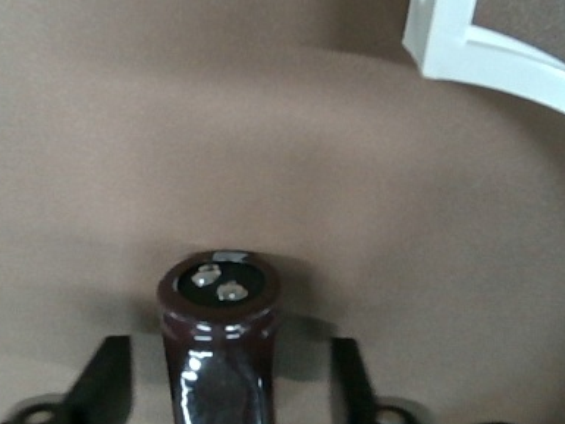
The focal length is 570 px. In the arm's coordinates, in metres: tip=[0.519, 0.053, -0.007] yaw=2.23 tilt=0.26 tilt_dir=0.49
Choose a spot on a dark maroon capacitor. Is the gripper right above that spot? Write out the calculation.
Dark maroon capacitor: pixel (219, 297)
Going straight down, the gripper lands at: (228, 385)
Error right in the image ≈ 0.001 m
Error up in the image ≈ 0.041 m
Image right, in the arm's axes = (cos(yaw), sin(yaw)) = (cos(2.23), sin(2.23)) = (-0.612, 0.790)
Image up, in the arm's axes = (-sin(yaw), cos(yaw)) = (-0.790, -0.612)
Move = error right × image right + error up × image up = 0.001 × (-0.612, 0.790) + 0.041 × (-0.790, -0.612) = (-0.033, -0.024) m
New position = tip + move = (0.519, 0.053) + (-0.033, -0.024) = (0.486, 0.029) m
Length of the move = √((-0.033)² + (-0.024)²) = 0.041 m
Lined up (within 0.02 m)? 0.041 ≥ 0.02, so no
